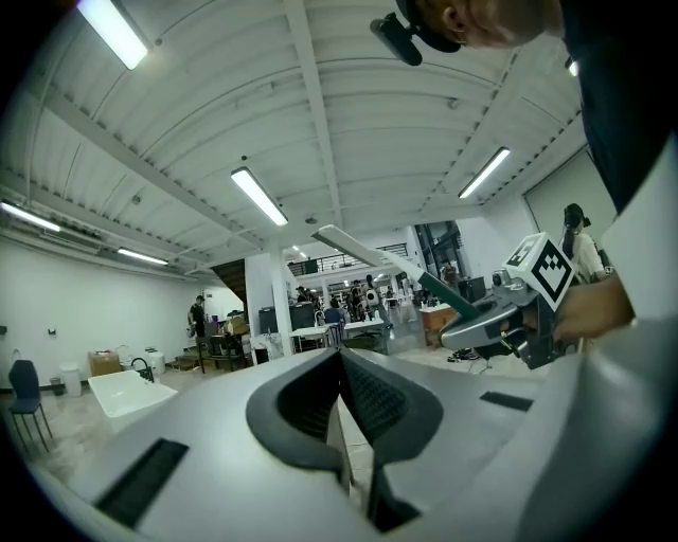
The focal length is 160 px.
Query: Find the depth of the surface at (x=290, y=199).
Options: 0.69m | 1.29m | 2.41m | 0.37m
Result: 2.41m
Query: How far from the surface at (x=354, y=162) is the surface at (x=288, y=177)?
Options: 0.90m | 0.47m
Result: 0.90m
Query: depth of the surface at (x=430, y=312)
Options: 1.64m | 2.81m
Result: 2.81m
